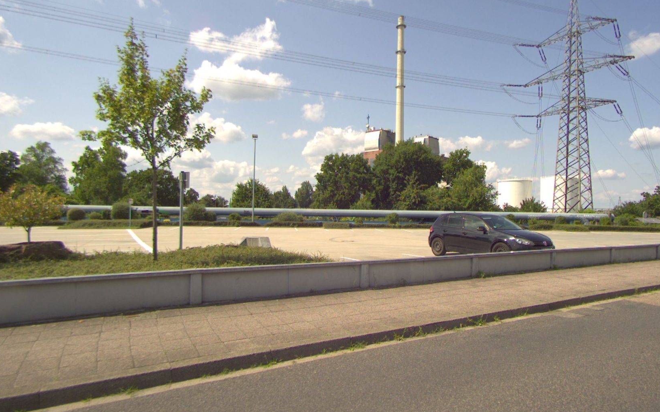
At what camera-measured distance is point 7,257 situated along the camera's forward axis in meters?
5.32

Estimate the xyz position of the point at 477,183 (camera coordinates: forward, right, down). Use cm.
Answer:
(5426, 2036, -299)

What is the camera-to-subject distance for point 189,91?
293 inches

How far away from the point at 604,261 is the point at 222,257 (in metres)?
9.93

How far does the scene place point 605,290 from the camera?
7438 millimetres

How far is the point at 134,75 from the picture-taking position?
22.0 ft

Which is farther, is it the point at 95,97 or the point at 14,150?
the point at 14,150

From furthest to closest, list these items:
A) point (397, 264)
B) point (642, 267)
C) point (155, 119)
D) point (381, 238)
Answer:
point (381, 238) → point (642, 267) → point (397, 264) → point (155, 119)

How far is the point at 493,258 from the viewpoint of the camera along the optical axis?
30.7 ft

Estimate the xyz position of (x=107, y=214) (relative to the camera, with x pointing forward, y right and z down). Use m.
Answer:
(31.50, -17.46, 0.62)

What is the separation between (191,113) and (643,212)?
79382 mm

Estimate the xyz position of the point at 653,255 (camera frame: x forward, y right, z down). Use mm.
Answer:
(11997, 9911, 1469)

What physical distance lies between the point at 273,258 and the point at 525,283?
182 inches

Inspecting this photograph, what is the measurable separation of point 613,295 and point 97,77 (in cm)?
977

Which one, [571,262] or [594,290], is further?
[571,262]

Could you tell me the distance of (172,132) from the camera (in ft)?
23.7

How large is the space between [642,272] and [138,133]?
11048 millimetres

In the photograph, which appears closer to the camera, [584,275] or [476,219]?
[584,275]

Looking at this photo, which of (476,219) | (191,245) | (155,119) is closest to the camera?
(155,119)

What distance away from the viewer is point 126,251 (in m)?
6.31

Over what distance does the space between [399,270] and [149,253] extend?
14.8 feet

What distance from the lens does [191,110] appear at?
7323 mm

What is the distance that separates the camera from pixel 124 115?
7.17m
